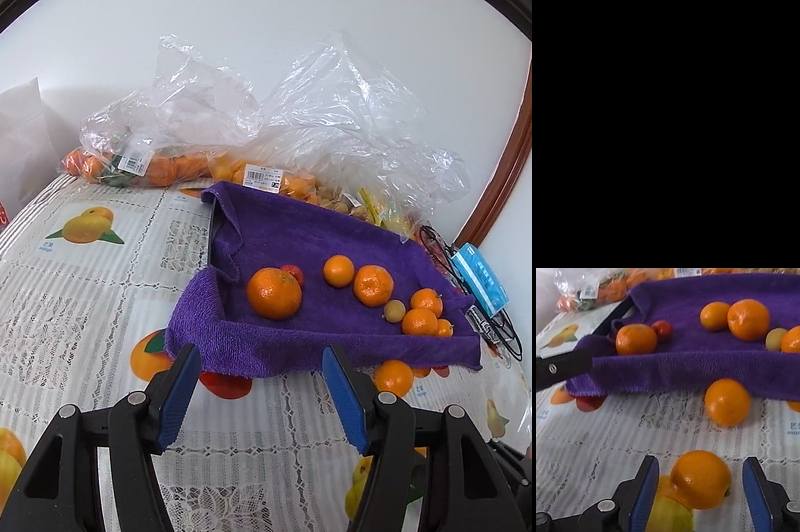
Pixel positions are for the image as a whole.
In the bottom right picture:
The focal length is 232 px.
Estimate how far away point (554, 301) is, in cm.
48.1
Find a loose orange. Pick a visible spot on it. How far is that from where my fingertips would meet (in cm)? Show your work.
Where the fingertips would meet: at (702, 467), depth: about 12.9 cm
Loose orange: at (701, 480), depth: about 10.9 cm
Forward = object depth - fingertip depth = 10.9 - 12.9 = -2.0 cm
Right of the fingertips: about -0.1 cm
Down from the fingertips: about 0.2 cm
Distance = sqrt(forward^2 + right^2 + down^2) = sqrt((-2.0)^2 + (-0.1)^2 + 0.2^2) = 2.0 cm
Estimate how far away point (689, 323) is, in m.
0.27
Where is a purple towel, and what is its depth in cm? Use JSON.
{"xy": [790, 372], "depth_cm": 15.9}
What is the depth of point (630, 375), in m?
0.19
